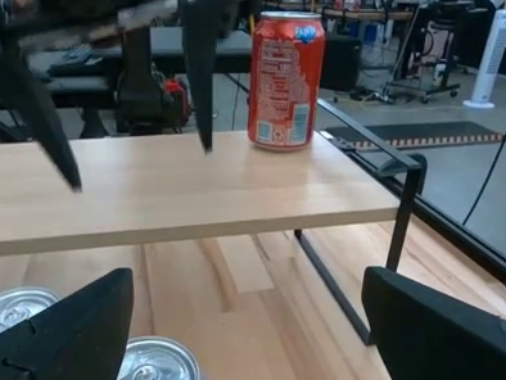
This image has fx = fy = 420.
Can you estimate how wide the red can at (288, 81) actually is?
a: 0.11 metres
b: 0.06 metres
b
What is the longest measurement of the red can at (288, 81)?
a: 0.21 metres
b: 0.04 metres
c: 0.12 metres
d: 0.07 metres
c
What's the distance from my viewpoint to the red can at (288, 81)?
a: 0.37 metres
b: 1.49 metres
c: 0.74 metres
a
